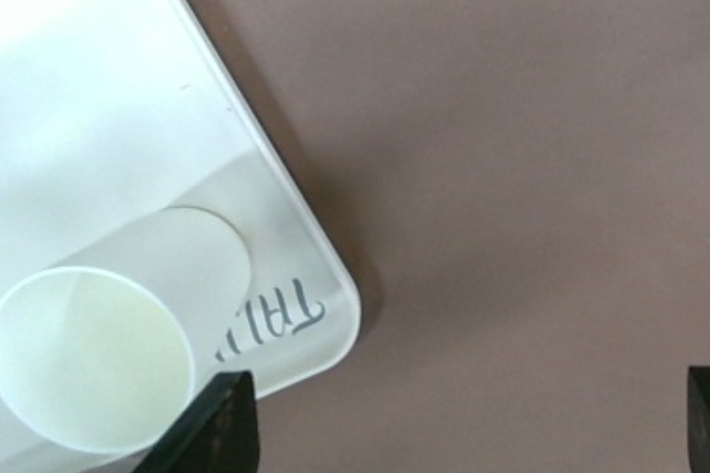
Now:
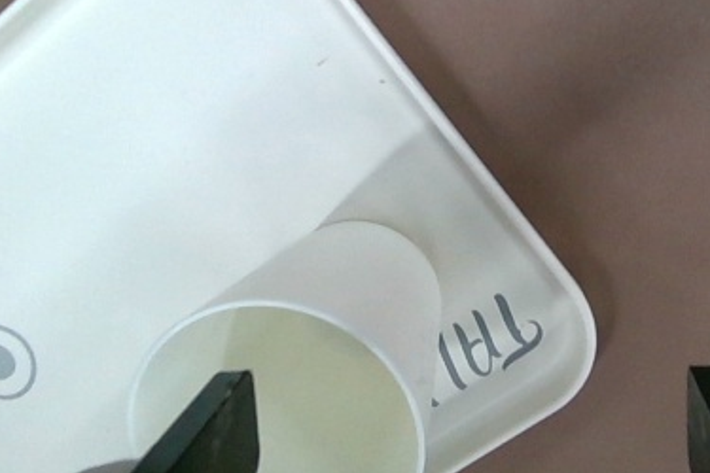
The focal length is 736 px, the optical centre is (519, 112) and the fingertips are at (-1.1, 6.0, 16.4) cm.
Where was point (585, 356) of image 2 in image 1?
[350, 335]
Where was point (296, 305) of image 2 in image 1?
[125, 278]
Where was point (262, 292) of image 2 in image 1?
[102, 262]
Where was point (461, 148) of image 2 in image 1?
[278, 169]
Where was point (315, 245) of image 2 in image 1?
[152, 225]
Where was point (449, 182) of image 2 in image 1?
[270, 189]
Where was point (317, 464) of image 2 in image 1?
[123, 386]
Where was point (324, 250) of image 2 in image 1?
[157, 231]
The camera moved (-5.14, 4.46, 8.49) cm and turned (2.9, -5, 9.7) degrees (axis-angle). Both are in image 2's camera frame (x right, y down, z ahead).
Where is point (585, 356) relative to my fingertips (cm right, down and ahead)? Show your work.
Same point in image 1: (350, 335)
Lens distortion: small
With the camera's turn undone = (350, 335) rotated by (-2.9, 5, -9.7) degrees = (457, 393)
Parallax in x = 457 - 585 = -128 px
Pixels from centre = 457 - 519 = -62 px
Depth = (focal length * move right - pixels from centre * move ahead) / parallax = (736 * (-5.14) - (-62) * 8.49) / (-128) = (-3783.04 - (-526.38)) / (-128) = -3256.66 / (-128) = 25.4 cm
Right of the camera = (x - centre x) * depth / focal length = (585 - 519) * 25.4 / 736 = 2.3 cm
Down from the camera = (y - centre y) * depth / focal length = (356 - 112) * 25.4 / 736 = 8.4 cm
From the fingertips = (right, down, depth) - fingertips = (2.3, 8.4, 25.4) - (-1.1, 6.0, 16.4) = (3.4, 2.4, 9.0) cm
Between the fingers? no
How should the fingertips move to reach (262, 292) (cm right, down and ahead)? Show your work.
Same point in image 1: (102, 262)
Lens distortion: small
With the camera's turn undone = (102, 262) rotated by (-2.9, 5, -9.7) degrees = (211, 355)
Parallax in y = 355 - 292 = 63 px
Pixels from centre = 355 - 112 = 243 px
Depth = (focal length * move down - pixels from centre * move ahead) / parallax = (736 * 4.46 - 243 * 8.49) / 63 = (3282.56 - 2063.07) / 63 = 1219.49 / 63 = 19.4 cm
Right of the camera = (x - centre x) * depth / focal length = (262 - 519) * 19.4 / 736 = -6.8 cm
Down from the camera = (y - centre y) * depth / focal length = (292 - 112) * 19.4 / 736 = 4.7 cm
From the fingertips = (right, down, depth) - fingertips = (-6.8, 4.7, 19.4) - (-1.1, 6.0, 16.4) = (-5.7, -1.3, 3.0) cm
Between the fingers? no
